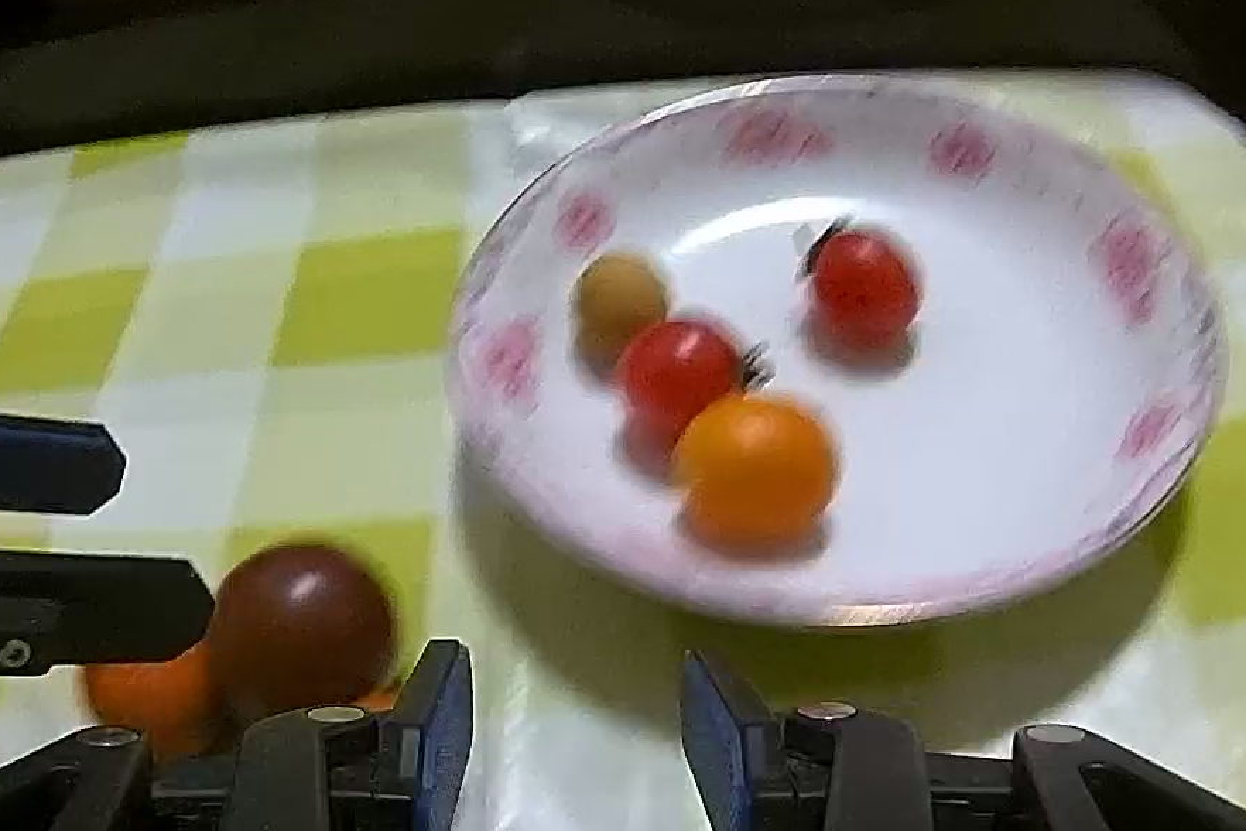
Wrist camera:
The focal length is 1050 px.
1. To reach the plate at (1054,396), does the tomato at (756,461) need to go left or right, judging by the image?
Right
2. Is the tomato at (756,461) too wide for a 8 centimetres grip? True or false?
False
